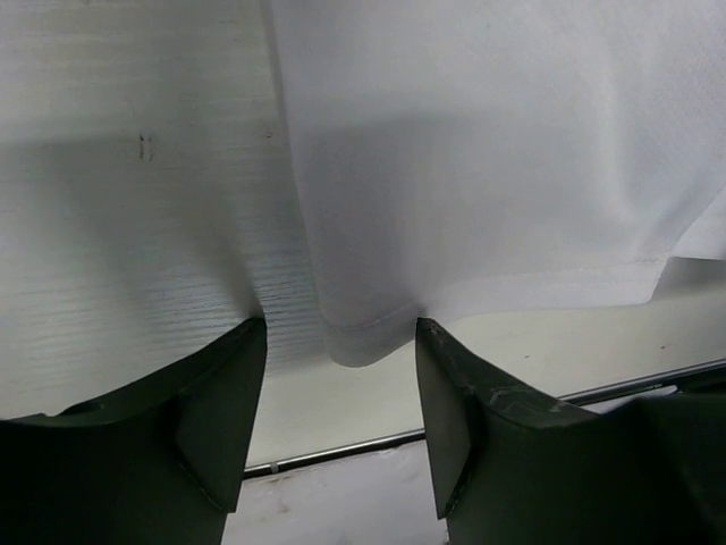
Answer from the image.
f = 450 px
(1) Is it pixel (271, 219) or pixel (253, 460) that's closer to the camera?
Solution: pixel (271, 219)
(2) Measure how far the metal rail at pixel (340, 452) and pixel (253, 460) are from each other. Use inches.
Solution: 2.0
(3) Is the metal rail at pixel (340, 452) nearer the camera than pixel (399, 93), or is it the reverse?
Solution: pixel (399, 93)
(4) Which of pixel (154, 21) and pixel (649, 84) is at the greater distance from the camera?
Solution: pixel (649, 84)
(5) ok so pixel (166, 505) and pixel (391, 396), which one is further away from the camera in this shot
Solution: pixel (391, 396)
(6) Judging from the image, how far is pixel (649, 84) from pixel (391, 396)? Use inches.
Solution: 6.5
